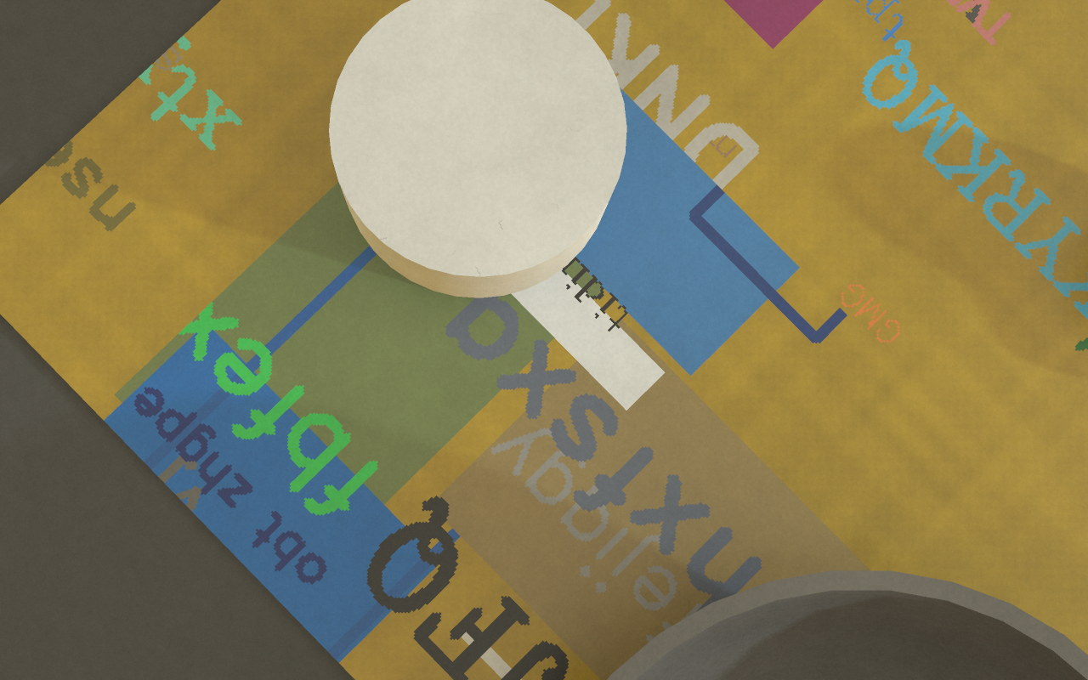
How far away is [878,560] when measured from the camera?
308 mm

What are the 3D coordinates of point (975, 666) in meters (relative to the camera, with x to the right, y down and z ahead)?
(0.071, 0.054, 0.288)

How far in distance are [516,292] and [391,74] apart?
4.7 cm

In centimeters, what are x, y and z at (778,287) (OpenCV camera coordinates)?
(4.2, -0.9, 31.2)

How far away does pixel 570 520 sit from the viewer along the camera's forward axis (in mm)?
306

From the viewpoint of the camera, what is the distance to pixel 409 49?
0.286 metres

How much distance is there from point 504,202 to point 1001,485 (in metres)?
0.104

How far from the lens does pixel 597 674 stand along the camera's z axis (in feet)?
0.997

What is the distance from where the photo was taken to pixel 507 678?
0.303 m

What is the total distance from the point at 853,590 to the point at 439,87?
0.341 ft

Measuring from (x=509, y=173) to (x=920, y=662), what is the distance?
0.106 m

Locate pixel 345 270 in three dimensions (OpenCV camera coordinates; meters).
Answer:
(-0.035, -0.012, 0.309)

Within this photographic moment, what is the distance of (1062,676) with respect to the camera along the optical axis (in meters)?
0.275

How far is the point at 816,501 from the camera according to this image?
30.9 centimetres

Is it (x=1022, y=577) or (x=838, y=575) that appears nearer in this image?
(x=838, y=575)

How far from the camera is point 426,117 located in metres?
0.285

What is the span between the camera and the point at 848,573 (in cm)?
26.8

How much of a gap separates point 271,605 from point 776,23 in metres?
0.138

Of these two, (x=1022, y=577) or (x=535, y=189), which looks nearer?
(x=535, y=189)

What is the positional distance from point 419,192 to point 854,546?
99 mm
